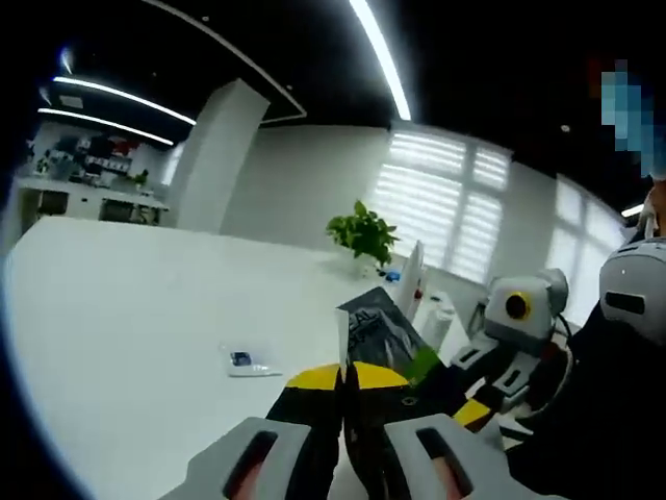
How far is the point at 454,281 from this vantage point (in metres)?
2.246

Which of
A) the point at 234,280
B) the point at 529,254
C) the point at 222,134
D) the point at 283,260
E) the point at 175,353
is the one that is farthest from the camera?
the point at 222,134

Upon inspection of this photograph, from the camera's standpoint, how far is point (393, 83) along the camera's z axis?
1.563 metres

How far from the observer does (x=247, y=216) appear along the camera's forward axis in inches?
128.57

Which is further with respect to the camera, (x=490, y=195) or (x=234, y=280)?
(x=490, y=195)

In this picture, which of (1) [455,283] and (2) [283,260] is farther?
(1) [455,283]

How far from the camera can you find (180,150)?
348.9 centimetres

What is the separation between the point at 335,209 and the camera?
2752mm

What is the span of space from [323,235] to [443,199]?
1.560 metres

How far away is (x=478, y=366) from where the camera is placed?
16.5 cm

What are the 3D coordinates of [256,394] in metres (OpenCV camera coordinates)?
(-0.085, 0.128, 0.177)

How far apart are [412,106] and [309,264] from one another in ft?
8.283

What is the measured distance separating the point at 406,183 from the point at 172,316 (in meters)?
2.660

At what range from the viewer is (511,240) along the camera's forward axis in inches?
77.73

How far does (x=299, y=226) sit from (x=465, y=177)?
2240 mm

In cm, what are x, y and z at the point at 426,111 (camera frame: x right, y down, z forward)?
(106.4, -194.7, 220.0)

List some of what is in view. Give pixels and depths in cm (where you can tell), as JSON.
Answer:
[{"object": "small flat packet", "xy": [248, 363], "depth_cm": 22.0}, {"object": "pouch", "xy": [377, 331]}, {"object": "potted plant", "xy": [362, 231], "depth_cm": 104.2}, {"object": "white table", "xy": [125, 314]}]

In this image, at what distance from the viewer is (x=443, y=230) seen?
2.309 m
